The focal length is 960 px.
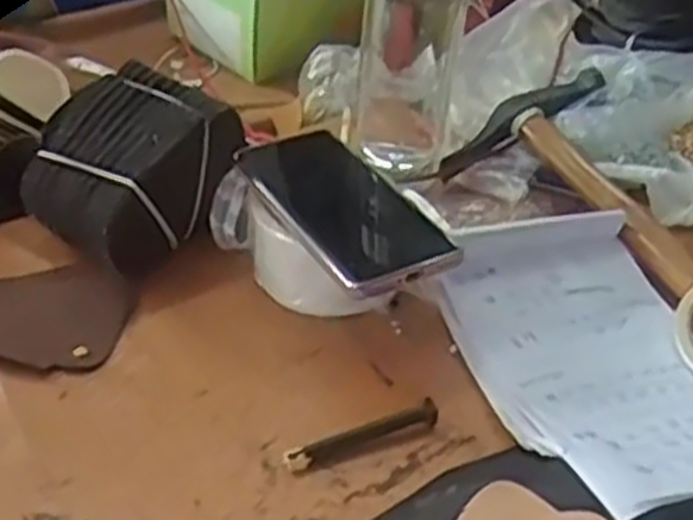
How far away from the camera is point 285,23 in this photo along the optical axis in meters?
0.88

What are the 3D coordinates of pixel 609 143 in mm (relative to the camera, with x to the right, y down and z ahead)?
(198, -88, 724)

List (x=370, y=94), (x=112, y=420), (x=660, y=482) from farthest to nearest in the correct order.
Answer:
(x=370, y=94), (x=112, y=420), (x=660, y=482)

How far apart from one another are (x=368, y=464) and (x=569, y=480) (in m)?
0.10

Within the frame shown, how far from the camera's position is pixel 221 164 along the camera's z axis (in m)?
0.62

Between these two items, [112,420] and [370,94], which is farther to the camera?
[370,94]

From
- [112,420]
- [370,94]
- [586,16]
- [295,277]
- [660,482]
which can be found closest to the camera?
[660,482]

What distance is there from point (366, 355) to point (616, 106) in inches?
11.36

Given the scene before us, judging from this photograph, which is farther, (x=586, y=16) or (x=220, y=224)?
(x=586, y=16)

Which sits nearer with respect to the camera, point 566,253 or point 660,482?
point 660,482

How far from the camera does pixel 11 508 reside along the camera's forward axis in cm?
47.9

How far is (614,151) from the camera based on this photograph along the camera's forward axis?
0.73m

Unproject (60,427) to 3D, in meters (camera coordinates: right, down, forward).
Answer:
(-0.156, 0.091, 0.522)

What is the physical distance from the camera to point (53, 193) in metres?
0.62

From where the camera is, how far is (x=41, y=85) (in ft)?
2.68

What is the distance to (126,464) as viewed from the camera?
0.50 m

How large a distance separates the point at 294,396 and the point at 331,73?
14.74 inches

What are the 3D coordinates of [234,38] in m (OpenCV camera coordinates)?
(-0.106, -0.209, 0.905)

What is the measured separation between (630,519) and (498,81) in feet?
1.42

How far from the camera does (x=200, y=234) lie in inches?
25.33

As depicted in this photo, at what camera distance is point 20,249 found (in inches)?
25.61

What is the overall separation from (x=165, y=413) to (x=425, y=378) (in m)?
0.15

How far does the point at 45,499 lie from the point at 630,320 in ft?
1.15
